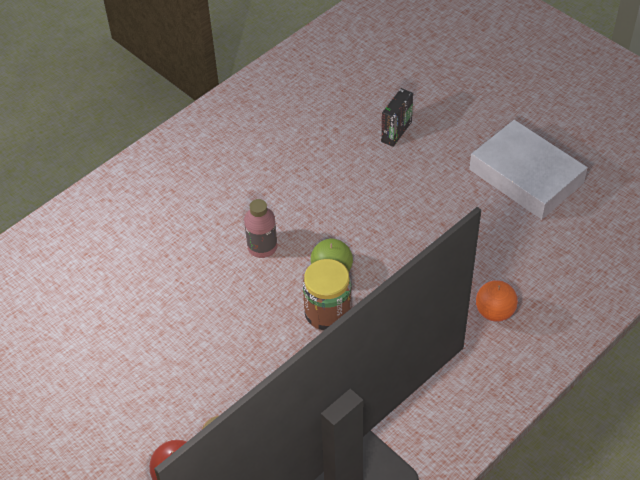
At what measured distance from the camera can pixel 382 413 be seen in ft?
5.672

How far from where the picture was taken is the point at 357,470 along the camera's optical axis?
1714 millimetres

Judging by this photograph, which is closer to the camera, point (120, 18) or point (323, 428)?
point (323, 428)

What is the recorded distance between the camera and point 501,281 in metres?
1.959

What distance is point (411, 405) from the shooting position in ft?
6.174

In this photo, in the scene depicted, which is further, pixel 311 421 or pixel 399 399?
pixel 399 399

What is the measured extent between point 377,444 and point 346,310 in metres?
0.240

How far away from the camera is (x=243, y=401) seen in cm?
137.9

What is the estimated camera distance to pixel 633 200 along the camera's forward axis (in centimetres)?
213.4

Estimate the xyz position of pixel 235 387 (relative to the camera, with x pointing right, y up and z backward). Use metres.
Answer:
(-0.138, -0.242, -1.911)

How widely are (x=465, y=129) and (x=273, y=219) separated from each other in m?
0.465

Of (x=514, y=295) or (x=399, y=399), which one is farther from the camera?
(x=514, y=295)

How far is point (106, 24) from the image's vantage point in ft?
11.889

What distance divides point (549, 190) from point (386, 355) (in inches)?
24.90

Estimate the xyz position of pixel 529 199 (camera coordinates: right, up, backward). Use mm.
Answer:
(377, 73, -2102)

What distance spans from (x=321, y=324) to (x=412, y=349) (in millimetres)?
318

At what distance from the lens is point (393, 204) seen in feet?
7.031
